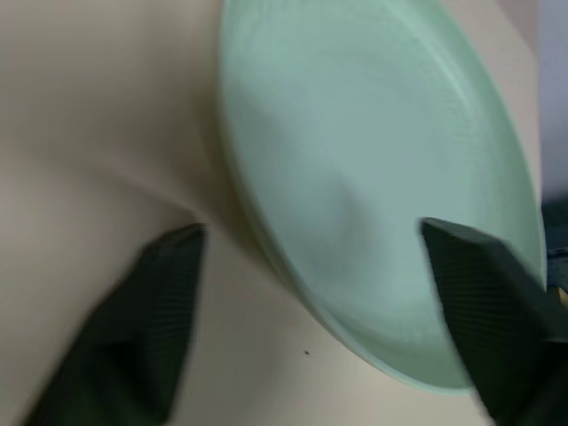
the surface at (22, 256) ↔ the surface at (133, 67) distance ... 2.4 inches.
straight-line distance the surface at (254, 286) to the surface at (266, 340) ... 0.6 inches.
range to the surface at (539, 286) ... 2.6 inches.
the surface at (133, 67) depth beyond the surface at (516, 268) ... 1.4 inches.
